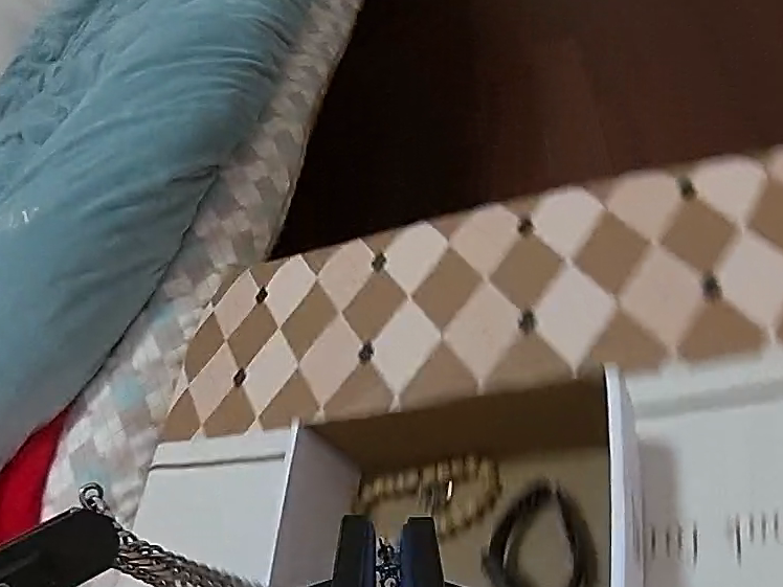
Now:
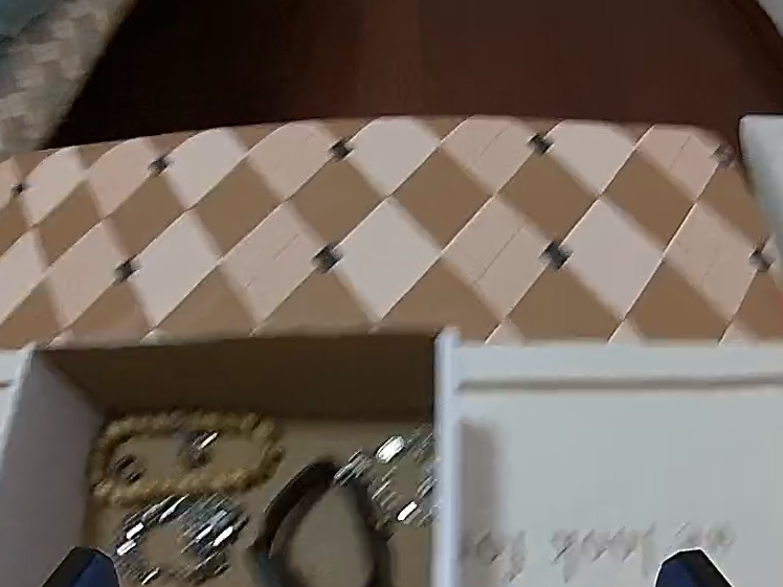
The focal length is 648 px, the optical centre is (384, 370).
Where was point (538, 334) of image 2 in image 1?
[700, 357]
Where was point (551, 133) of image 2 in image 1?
[694, 177]
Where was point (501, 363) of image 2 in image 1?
[672, 387]
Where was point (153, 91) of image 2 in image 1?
[358, 179]
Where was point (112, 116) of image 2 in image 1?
[323, 214]
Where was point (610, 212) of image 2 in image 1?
[751, 239]
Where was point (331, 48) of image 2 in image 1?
[512, 110]
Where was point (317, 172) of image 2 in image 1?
[509, 249]
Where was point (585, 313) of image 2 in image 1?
[739, 332]
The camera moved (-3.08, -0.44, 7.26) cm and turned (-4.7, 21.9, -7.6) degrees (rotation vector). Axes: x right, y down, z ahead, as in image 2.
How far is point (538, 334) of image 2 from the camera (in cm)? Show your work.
Match in image 1: (700, 357)
Lens distortion: too large to triangulate
Depth by eye ≈ 30.6 cm
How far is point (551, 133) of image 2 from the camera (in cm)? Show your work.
Match in image 1: (694, 177)
Lens distortion: too large to triangulate
Depth by eye ≈ 36.9 cm
